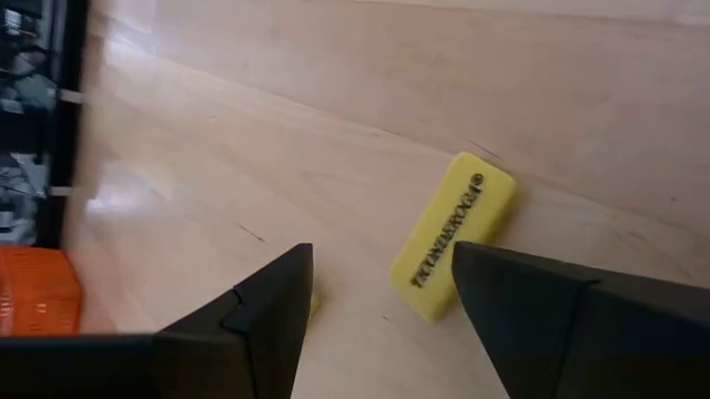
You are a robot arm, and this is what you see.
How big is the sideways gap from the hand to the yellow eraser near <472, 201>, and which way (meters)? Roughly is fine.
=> right: 0.03
